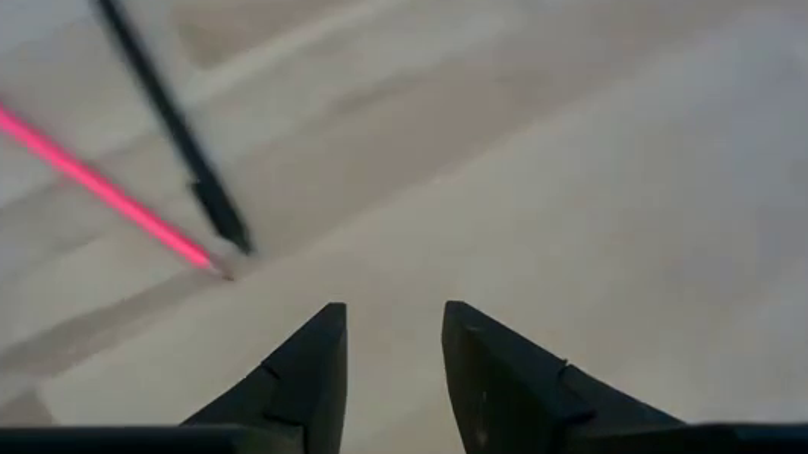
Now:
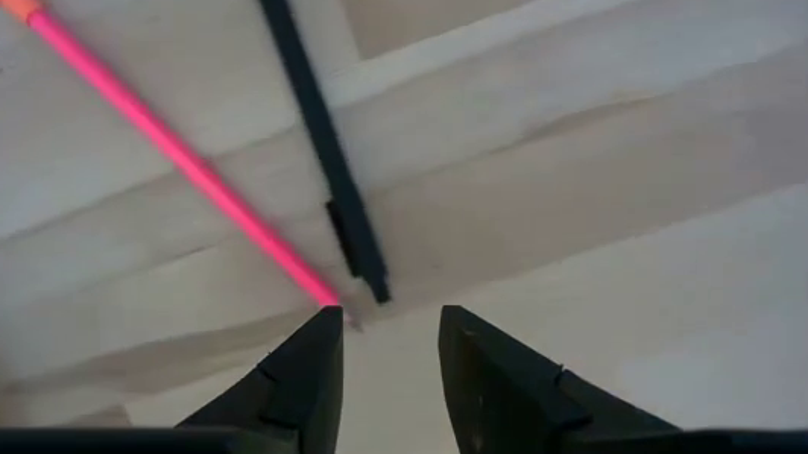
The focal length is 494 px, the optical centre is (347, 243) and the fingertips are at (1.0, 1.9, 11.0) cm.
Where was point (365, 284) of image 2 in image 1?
[232, 243]
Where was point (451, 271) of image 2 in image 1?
[303, 221]
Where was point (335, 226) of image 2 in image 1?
[201, 200]
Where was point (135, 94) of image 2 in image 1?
[22, 119]
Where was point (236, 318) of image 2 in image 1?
[128, 290]
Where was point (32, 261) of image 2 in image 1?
out of view
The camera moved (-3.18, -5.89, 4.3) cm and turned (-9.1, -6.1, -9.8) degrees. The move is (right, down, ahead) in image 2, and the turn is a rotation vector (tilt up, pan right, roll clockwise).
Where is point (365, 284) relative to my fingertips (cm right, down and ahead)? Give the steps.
Match in image 1: (232, 243)
Lens distortion: small
With the camera's turn undone = (232, 243) rotated by (9.1, 6.1, 9.8) degrees = (293, 150)
Parallax in y = 150 - 284 = -134 px
Pixels from centre = 150 - 243 = -93 px
Depth = (focal length × move down - pixels from centre × move ahead) / parallax = (494 × (-5.89) - (-93) × 4.3) / (-134) = (-2909.66 - (-399.9)) / (-134) = -2509.76 / (-134) = 18.7 cm
Right of the camera = (x - centre x) × depth / focal length = (365 - 347) × 18.7 / 494 = 0.7 cm
Down from the camera = (y - centre y) × depth / focal length = (284 - 243) × 18.7 / 494 = 1.6 cm
From the fingertips = (right, down, depth) - fingertips = (0.7, 1.6, 18.7) - (1.0, 1.9, 11.0) = (-0.3, -0.3, 7.7) cm
Would the fingertips close on that exact spot? no
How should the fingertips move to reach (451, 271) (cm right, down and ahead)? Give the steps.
Match in image 1: (303, 221)
Lens distortion: small
With the camera's turn undone = (303, 221) rotated by (9.1, 6.1, 9.8) degrees = (366, 139)
Parallax in y = 139 - 271 = -132 px
Pixels from centre = 139 - 243 = -104 px
Depth = (focal length × move down - pixels from centre × move ahead) / parallax = (494 × (-5.89) - (-104) × 4.3) / (-132) = (-2909.66 - (-447.2)) / (-132) = -2462.46 / (-132) = 18.7 cm
Right of the camera = (x - centre x) × depth / focal length = (451 - 347) × 18.7 / 494 = 3.9 cm
Down from the camera = (y - centre y) × depth / focal length = (271 - 243) × 18.7 / 494 = 1.1 cm
From the fingertips = (right, down, depth) - fingertips = (3.9, 1.1, 18.7) - (1.0, 1.9, 11.0) = (2.9, -0.8, 7.7) cm
Would the fingertips close on that exact spot? no
